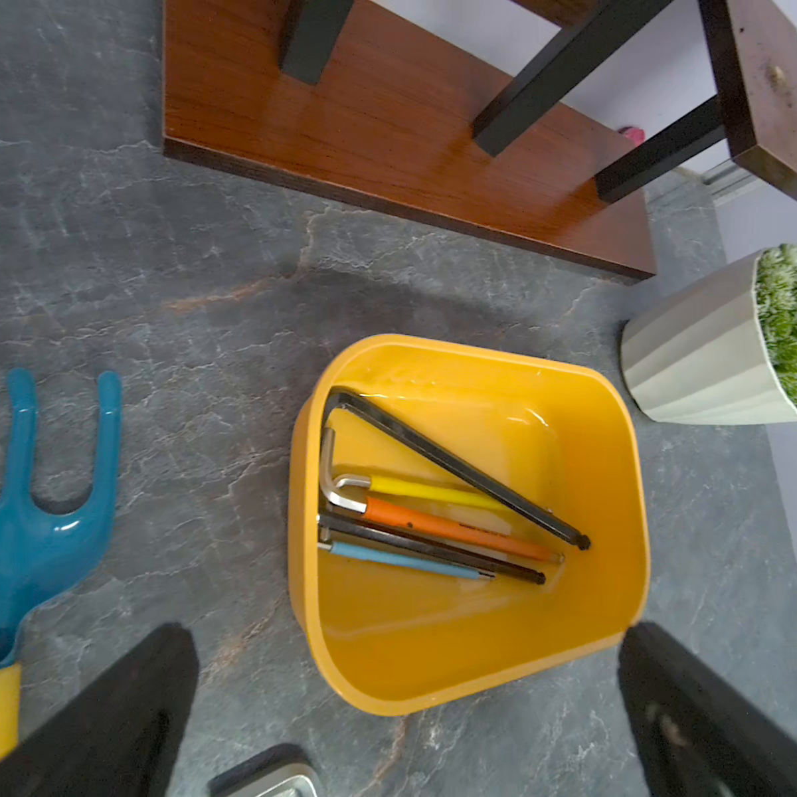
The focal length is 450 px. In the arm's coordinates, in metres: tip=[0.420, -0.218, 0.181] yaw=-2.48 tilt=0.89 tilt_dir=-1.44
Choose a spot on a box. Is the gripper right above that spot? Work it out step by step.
Box: pixel (446, 663)
Going straight down, the gripper lands at: (232, 574)
Gap right in the image ≈ 0.097 m
Gap up in the image ≈ -0.041 m
Image right, in the arm's axes = (cos(yaw), sin(yaw)) = (cos(-2.48), sin(-2.48)) = (-0.789, -0.614)
Image up, in the arm's axes = (-sin(yaw), cos(yaw)) = (0.614, -0.789)
Move = gap right × image right + gap up × image up = 0.097 × (-0.789, -0.614) + (-0.041) × (0.614, -0.789) = (-0.102, -0.027) m
Target = tip + move = (0.420, -0.218) + (-0.102, -0.027) = (0.318, -0.245) m
Length of the move = √((-0.102)² + (-0.027)²) = 0.106 m
Lined up (within 0.02 m)? 0.106 ≥ 0.02, so no
